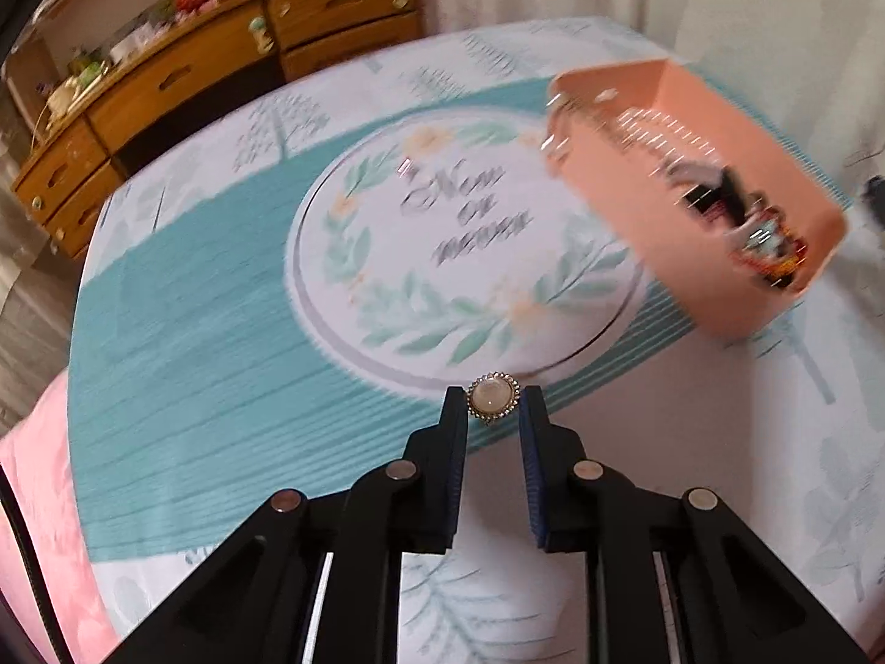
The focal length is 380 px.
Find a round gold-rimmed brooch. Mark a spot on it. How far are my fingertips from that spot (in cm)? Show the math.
Where the fingertips would meet: at (485, 402), depth ≈ 13.1 cm
Round gold-rimmed brooch: at (493, 396), depth ≈ 13.0 cm
Forward = object depth − fingertip depth = 13.0 − 13.1 = -0.1 cm
Right of the fingertips ≈ 0.3 cm
Down from the fingertips ≈ -0.3 cm
Straight-line distance = √(forward² + right² + down²) = √((-0.1)² + 0.3² + (-0.3)²) = 0.4 cm
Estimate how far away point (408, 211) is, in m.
0.198
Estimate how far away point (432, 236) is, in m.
0.189
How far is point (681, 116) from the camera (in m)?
0.233
